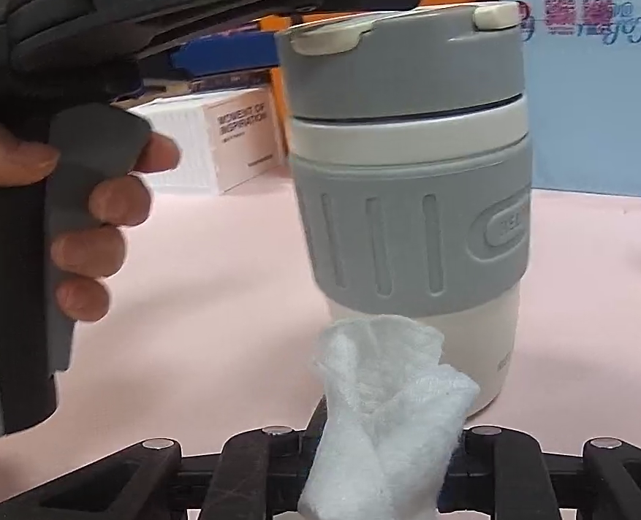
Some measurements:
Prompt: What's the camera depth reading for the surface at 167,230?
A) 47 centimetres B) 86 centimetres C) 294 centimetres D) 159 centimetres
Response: A

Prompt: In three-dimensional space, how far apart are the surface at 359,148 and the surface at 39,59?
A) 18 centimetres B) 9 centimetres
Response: B

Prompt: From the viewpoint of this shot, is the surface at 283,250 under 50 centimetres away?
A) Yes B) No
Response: A

